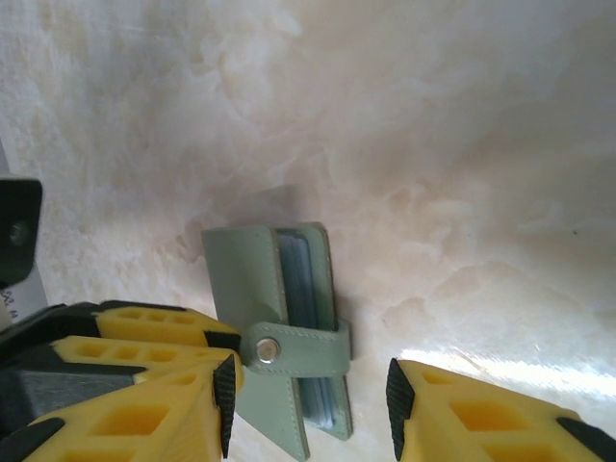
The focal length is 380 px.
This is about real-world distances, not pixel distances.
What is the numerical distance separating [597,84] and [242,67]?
0.456 feet

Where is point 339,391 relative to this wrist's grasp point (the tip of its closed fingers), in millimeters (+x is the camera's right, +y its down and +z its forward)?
(14, 37, 81)

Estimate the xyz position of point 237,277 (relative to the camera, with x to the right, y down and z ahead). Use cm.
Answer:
(-3.3, 2.0, 17.6)

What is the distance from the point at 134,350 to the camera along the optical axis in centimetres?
13.5

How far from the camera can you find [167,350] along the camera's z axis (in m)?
0.14

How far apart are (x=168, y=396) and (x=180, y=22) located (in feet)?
0.66

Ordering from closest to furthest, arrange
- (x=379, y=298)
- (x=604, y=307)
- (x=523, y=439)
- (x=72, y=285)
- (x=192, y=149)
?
1. (x=523, y=439)
2. (x=604, y=307)
3. (x=379, y=298)
4. (x=192, y=149)
5. (x=72, y=285)

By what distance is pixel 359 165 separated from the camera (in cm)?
14.5

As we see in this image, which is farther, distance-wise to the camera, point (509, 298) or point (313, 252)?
point (313, 252)

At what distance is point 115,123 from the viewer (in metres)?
0.28

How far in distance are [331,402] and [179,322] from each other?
0.08m

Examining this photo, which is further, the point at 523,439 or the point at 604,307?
the point at 604,307

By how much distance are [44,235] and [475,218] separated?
58.7cm

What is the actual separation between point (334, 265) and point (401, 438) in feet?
0.29

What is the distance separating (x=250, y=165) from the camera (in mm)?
188

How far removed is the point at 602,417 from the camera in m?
0.11

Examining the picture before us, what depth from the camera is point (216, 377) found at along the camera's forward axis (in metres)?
0.08

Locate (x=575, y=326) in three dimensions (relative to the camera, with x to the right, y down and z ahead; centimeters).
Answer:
(7.6, 2.6, 10.7)

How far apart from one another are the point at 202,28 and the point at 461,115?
143mm

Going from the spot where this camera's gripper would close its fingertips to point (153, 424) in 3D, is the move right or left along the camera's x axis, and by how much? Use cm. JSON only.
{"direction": "left", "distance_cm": 3.0}

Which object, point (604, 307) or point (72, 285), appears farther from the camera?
point (72, 285)

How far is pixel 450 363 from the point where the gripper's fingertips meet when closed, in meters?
0.07

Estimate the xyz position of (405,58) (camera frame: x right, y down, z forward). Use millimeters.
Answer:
(32, -58, 123)

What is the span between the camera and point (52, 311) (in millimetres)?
163

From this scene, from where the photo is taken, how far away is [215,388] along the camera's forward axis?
0.271 feet

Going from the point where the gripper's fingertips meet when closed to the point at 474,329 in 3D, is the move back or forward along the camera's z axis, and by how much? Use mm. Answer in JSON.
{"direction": "forward", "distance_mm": 35}

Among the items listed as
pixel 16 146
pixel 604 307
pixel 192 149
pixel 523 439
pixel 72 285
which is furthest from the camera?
pixel 16 146
